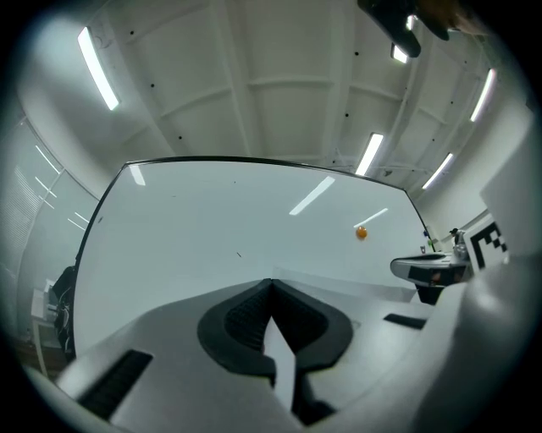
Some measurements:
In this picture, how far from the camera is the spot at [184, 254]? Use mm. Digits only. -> 187
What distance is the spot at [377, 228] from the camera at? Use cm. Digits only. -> 28.3
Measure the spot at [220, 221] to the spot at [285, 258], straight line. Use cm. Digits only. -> 13.7
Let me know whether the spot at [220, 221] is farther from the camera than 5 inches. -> yes
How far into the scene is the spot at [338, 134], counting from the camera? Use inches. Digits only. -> 80.6
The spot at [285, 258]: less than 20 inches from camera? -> yes
